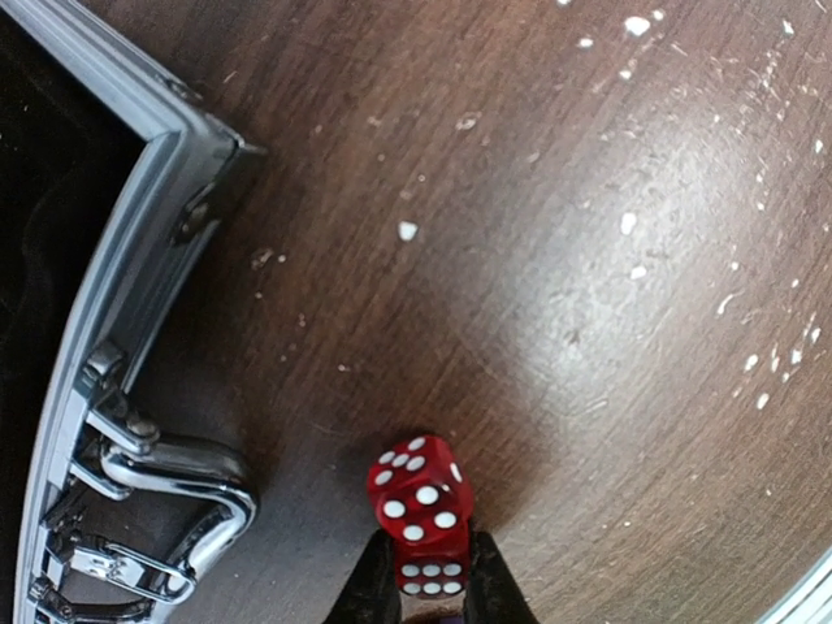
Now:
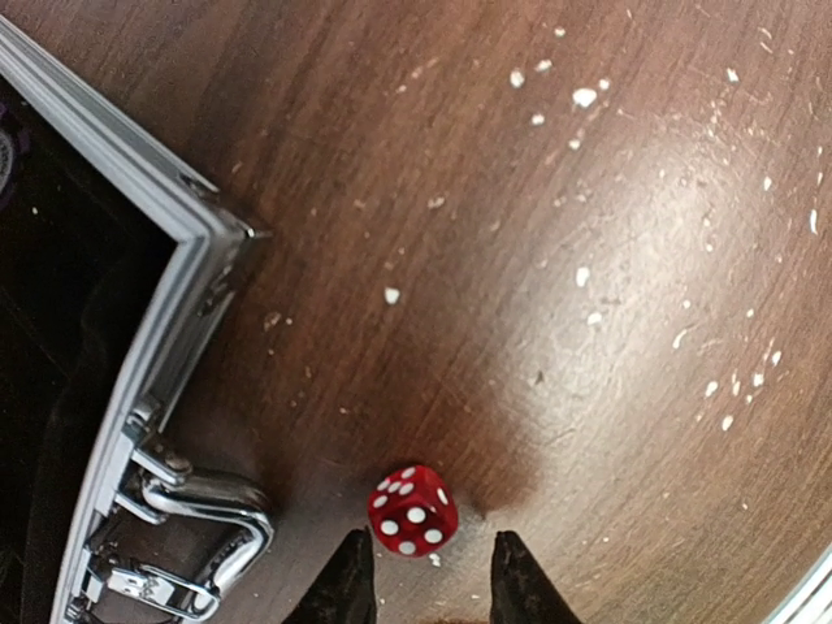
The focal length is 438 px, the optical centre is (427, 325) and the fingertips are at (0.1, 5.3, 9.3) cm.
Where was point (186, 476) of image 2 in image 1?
[152, 443]
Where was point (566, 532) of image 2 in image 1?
[586, 514]
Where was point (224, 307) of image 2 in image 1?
[204, 239]
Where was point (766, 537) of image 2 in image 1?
[783, 526]
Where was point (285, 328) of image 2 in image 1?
[277, 266]
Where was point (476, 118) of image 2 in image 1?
[516, 34]
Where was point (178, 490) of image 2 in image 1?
[143, 460]
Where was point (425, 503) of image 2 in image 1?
[437, 481]
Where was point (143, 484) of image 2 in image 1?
[102, 452]
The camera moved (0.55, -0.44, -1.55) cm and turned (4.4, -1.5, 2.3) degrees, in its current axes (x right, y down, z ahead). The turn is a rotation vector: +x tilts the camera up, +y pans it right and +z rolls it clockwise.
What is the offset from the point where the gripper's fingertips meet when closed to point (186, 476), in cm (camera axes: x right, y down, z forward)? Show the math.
Match in image 1: (152, 443)
Lens distortion: too large to triangulate
Depth ≈ 7.7 cm
Right of the camera ≈ -4.9 cm
Down from the camera ≈ 3.1 cm
From the fingertips = (right, down, depth) - fingertips = (-4.9, 3.1, 7.7) - (0.1, 5.3, 9.3) = (-5.0, -2.2, -1.6) cm
Would the fingertips close on that exact spot? no
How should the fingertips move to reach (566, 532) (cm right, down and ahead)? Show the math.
Match in image 1: (586, 514)
Lens distortion: large, but it has little effect on this depth
Corrected for the turn = (586, 514) rotated by (-4.4, 1.5, -2.3) degrees = (614, 550)
Parallax in x = 614 - 566 = 48 px
Pixels from centre = 614 - 427 = 187 px
Depth = (focal length · move right - pixels from centre · move ahead) / parallax = (438 · 0.55 - 187 · (-1.55)) / 48 = (240.9 - (-289.85)) / 48 = 530.75 / 48 = 11.1 cm
Right of the camera ≈ 4.0 cm
Down from the camera ≈ 5.9 cm
From the fingertips = (right, down, depth) - fingertips = (4.0, 5.9, 11.1) - (0.1, 5.3, 9.3) = (3.9, 0.6, 1.8) cm
Would the fingertips close on that exact spot? maybe
